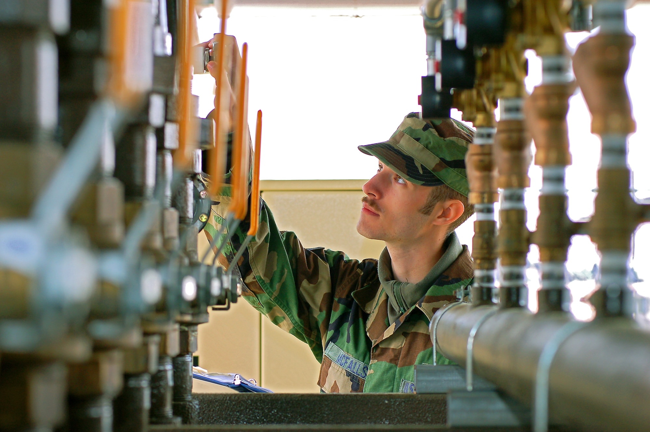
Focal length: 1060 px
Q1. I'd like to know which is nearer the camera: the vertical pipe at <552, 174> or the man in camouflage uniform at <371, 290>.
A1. the vertical pipe

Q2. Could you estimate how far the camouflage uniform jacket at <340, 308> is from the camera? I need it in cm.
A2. 239 cm

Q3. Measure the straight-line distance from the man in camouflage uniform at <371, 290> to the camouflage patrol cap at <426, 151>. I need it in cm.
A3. 35 cm

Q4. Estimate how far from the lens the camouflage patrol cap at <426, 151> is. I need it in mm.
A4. 2321 mm

